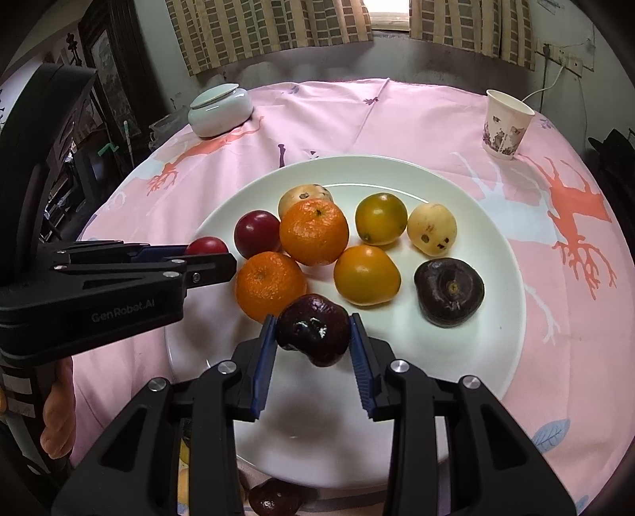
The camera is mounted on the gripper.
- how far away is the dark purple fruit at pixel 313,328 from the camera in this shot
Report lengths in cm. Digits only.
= 10.3
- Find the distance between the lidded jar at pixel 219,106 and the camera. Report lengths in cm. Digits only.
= 37.2
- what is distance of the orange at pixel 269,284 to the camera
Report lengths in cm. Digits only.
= 14.3
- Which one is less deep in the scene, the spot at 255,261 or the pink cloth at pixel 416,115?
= spot at 255,261
